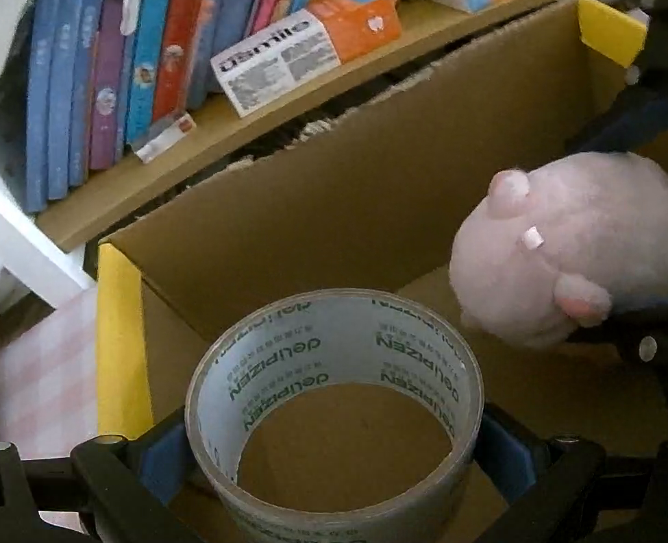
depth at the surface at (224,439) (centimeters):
14.0
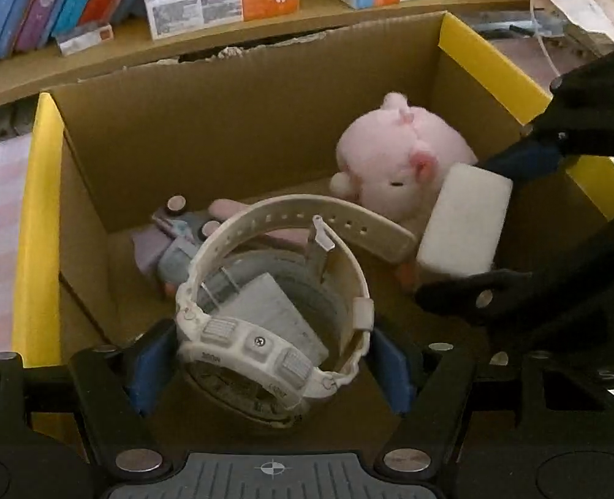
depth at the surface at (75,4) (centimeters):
35.5
